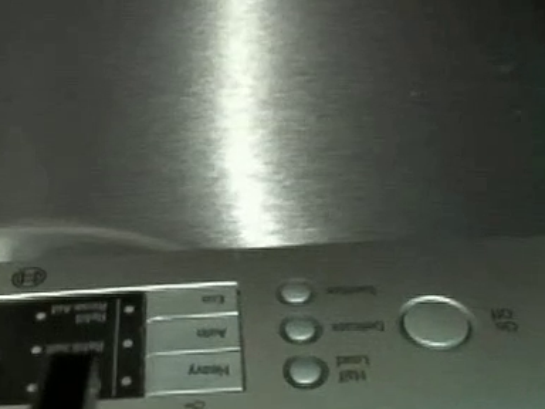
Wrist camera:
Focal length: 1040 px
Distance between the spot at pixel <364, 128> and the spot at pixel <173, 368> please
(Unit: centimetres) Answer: Roughly 18.5 centimeters.
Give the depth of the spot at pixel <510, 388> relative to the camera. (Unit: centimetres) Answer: Looks like 30.2 centimeters.
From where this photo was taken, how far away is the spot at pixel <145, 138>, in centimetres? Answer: It's about 46.1 centimeters away.
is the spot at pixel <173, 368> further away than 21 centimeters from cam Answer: yes
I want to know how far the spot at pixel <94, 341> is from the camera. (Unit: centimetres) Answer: It's roughly 31.7 centimeters from the lens.
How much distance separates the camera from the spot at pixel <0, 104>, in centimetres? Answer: 50.2 centimeters.
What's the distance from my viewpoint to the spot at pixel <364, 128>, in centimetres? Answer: 45.9 centimeters.
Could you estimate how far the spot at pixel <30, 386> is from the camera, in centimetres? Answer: I'd say 30.3 centimeters.
